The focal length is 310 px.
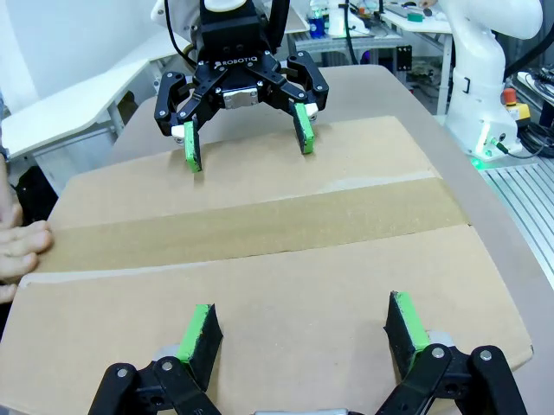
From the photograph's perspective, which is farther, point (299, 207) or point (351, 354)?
point (299, 207)

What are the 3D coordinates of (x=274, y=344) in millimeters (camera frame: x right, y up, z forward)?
(-1, -61, 136)

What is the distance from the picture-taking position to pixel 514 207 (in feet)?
1.577

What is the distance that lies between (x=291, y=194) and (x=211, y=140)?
12.64 inches

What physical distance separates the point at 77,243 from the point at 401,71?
5.648 ft

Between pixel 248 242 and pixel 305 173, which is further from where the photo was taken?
pixel 305 173

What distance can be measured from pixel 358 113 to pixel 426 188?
13.78 inches

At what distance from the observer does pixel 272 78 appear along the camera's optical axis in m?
0.257

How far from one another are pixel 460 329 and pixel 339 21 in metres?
1.602

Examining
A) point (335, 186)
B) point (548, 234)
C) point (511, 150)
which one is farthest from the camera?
point (511, 150)

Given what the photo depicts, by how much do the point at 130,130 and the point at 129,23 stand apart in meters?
2.256

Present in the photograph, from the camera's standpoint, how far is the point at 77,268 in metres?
0.184

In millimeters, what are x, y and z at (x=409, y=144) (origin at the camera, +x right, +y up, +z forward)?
(109, 56, 240)

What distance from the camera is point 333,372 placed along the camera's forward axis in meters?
0.122

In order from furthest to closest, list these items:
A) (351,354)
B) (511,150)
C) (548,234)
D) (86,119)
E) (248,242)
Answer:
(86,119) > (511,150) > (548,234) > (248,242) > (351,354)

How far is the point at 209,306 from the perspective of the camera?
0.129 meters

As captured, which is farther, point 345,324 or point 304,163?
point 304,163

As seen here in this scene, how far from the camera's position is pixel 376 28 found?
148.5 centimetres

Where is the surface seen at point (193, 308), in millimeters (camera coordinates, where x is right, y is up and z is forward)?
(-44, -50, 154)

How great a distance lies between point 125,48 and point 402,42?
2002mm

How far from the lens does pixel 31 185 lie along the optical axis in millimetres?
1357

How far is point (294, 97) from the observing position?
25.3 centimetres

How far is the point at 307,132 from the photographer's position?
0.244m
